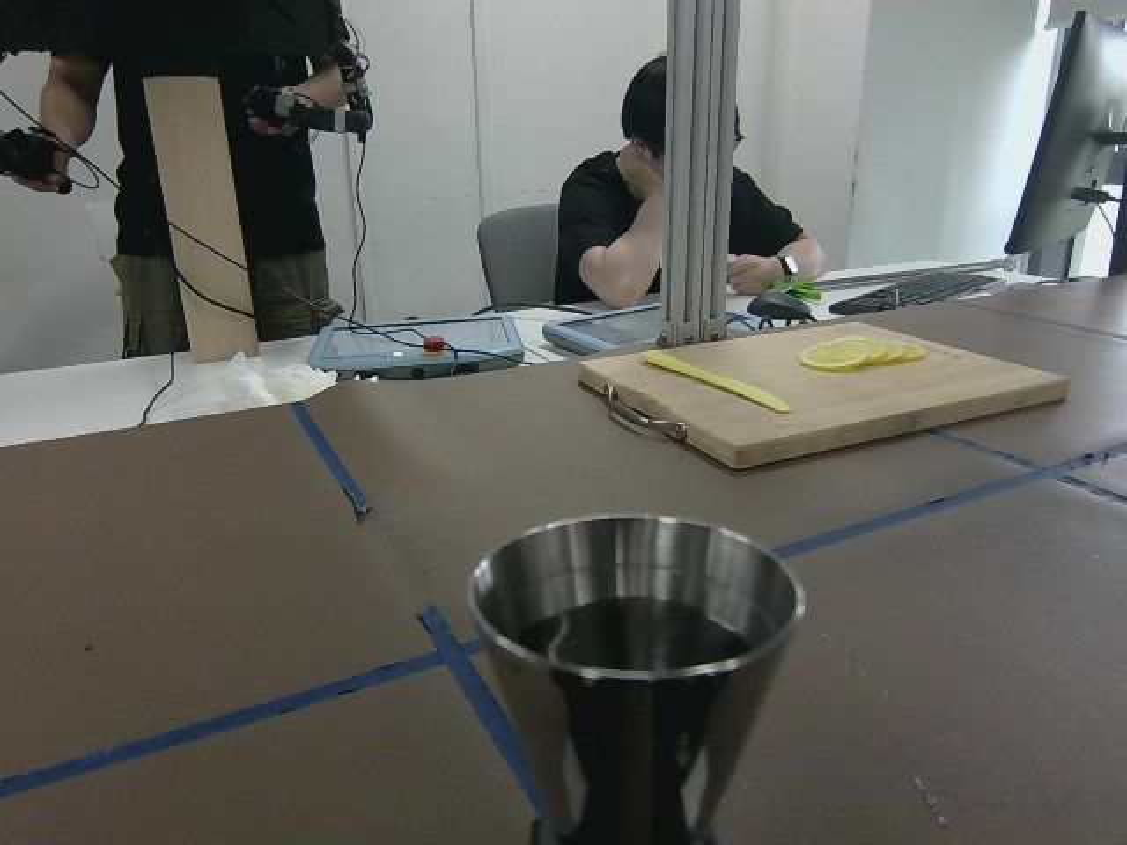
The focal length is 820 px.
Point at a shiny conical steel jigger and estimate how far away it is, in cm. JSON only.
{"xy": [640, 685], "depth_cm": 17.0}
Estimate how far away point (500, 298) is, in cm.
200.8
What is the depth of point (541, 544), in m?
0.226
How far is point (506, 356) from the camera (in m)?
1.120
